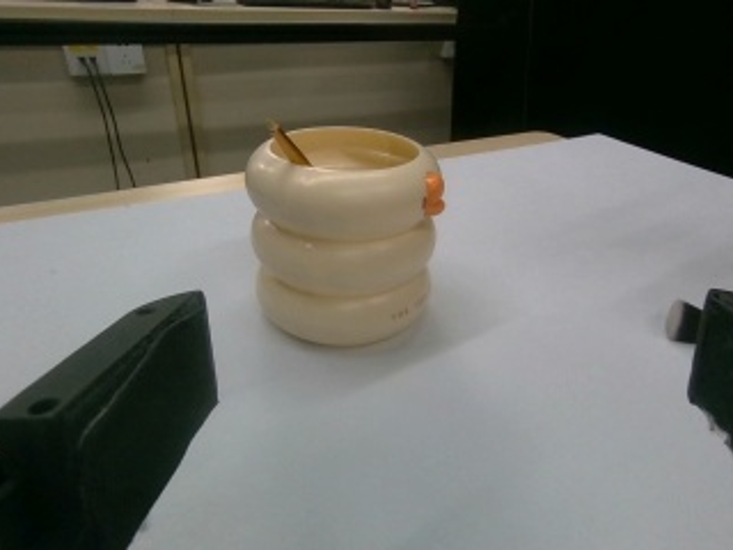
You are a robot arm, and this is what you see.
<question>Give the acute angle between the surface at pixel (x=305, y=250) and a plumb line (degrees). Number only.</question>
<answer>17</answer>
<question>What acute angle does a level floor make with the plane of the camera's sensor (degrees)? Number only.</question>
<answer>58</answer>
